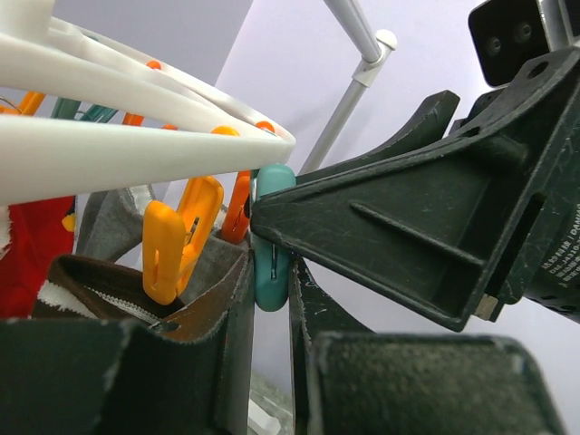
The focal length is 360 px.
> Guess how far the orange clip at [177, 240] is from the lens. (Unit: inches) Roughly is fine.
roughly 5in
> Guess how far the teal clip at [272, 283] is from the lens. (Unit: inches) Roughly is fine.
roughly 5in
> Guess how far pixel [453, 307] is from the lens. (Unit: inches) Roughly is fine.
roughly 5in
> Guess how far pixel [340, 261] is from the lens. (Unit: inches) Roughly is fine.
roughly 5in
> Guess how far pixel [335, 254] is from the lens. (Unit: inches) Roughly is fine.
roughly 5in
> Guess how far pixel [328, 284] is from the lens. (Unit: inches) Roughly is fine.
roughly 26in
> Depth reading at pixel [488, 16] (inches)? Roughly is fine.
roughly 7in
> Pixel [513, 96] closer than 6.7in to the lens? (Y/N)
Y
